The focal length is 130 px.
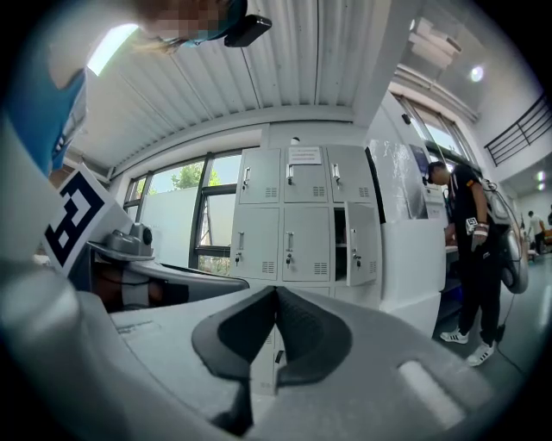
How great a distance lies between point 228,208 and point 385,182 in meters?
1.767

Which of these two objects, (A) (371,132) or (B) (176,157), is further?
(B) (176,157)

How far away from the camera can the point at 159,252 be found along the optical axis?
1766 mm

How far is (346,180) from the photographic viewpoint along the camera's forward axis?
75.3cm

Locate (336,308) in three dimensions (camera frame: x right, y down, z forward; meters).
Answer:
(0.037, 0.055, 0.067)

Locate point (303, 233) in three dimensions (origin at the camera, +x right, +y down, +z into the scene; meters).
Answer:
(0.149, 0.078, 0.726)

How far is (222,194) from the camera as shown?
71.40 inches

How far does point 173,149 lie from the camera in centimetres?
185.5

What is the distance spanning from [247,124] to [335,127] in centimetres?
119.1

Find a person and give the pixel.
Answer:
[469,250]

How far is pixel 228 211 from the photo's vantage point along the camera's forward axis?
1.745m

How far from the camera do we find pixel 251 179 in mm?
855

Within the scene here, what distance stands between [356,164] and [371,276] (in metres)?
0.716

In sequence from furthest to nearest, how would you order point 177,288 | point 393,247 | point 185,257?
point 185,257 > point 393,247 > point 177,288

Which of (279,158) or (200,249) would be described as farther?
(200,249)

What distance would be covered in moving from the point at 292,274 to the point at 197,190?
1.876m

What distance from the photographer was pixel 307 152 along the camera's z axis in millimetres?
832

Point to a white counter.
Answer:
(410, 267)

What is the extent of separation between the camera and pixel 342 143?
4.407ft
